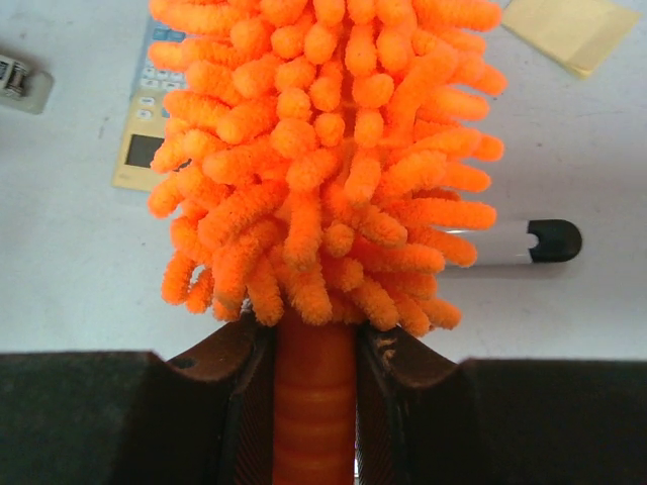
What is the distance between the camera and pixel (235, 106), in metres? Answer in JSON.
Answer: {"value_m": 0.098}
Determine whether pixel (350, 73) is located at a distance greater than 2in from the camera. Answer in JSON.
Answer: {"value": true}
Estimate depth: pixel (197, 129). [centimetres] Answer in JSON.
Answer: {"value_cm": 9.8}
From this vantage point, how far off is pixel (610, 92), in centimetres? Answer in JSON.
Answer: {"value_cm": 27.3}
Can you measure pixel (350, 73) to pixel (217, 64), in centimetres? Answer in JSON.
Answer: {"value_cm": 3.3}
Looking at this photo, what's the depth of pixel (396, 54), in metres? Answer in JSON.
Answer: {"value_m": 0.090}
